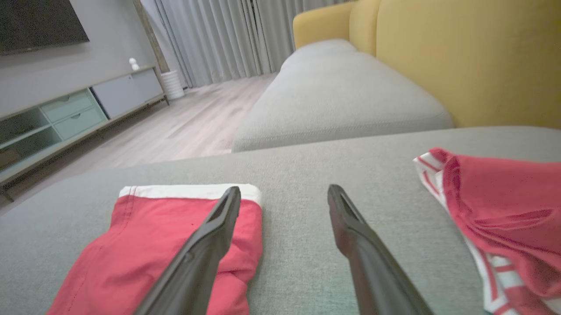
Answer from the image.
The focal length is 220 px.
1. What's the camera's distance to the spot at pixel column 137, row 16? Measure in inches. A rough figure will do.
107 in
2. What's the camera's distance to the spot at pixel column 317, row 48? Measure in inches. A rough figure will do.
70 in
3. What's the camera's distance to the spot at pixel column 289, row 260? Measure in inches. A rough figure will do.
7 in
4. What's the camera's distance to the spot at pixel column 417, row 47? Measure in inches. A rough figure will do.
27 in
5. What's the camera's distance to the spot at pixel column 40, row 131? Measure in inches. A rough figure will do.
60 in
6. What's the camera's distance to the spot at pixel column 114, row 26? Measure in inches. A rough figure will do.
95 in
